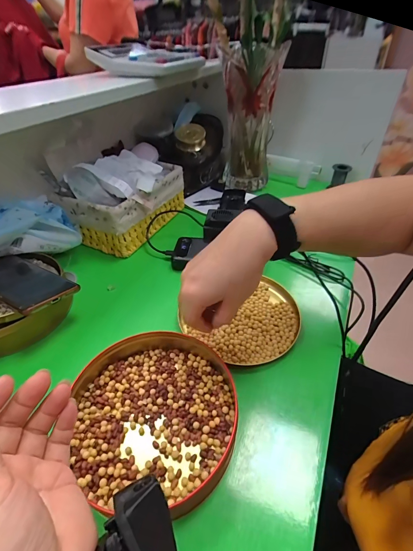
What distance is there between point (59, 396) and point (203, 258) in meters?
0.158

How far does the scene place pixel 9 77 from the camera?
1286 mm

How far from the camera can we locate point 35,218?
1.360 feet

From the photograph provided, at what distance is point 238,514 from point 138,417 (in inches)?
4.92

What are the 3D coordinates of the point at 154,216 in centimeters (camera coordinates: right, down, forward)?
(-10.1, -11.6, 54.8)

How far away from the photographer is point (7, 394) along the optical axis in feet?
0.608

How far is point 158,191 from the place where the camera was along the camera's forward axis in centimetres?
52.9

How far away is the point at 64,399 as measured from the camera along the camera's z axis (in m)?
0.201

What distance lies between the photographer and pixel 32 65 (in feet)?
3.465

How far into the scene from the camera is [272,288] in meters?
0.435

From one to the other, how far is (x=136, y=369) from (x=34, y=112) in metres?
0.314

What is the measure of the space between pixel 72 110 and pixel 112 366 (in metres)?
0.319

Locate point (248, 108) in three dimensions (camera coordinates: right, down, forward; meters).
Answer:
(0.090, -0.355, 0.591)

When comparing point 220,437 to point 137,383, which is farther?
point 137,383

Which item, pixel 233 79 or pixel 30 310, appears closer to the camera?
pixel 30 310

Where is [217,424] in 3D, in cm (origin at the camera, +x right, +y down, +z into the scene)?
(1.1, 15.0, 28.2)

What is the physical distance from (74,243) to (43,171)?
0.407ft

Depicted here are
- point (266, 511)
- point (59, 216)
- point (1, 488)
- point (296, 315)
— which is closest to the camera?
point (1, 488)

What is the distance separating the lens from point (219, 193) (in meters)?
0.670

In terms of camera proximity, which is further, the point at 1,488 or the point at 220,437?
the point at 220,437

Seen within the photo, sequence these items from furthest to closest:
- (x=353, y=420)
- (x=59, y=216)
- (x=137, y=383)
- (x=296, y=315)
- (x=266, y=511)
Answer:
(x=353, y=420) → (x=59, y=216) → (x=296, y=315) → (x=137, y=383) → (x=266, y=511)

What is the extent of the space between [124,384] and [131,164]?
15.79 inches

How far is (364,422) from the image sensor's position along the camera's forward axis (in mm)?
631
